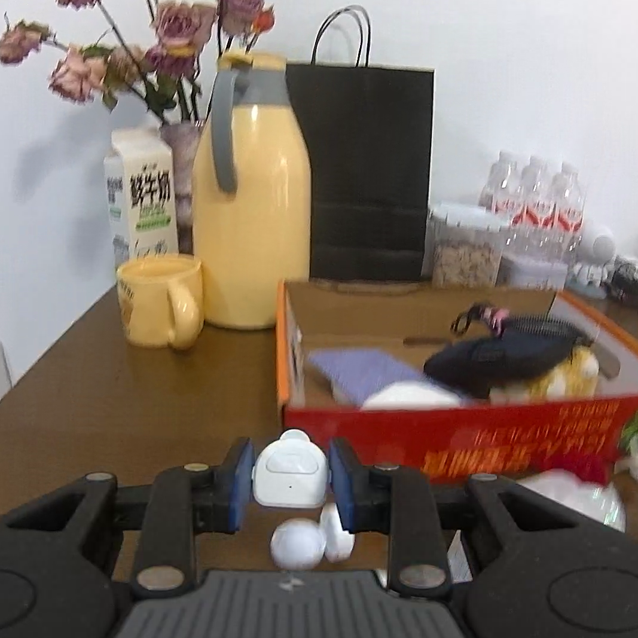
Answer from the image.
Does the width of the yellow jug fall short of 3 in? no
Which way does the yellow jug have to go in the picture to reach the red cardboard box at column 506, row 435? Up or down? down
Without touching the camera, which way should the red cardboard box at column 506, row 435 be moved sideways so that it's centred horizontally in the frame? left
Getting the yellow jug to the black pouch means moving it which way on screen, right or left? right
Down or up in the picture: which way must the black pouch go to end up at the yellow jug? up
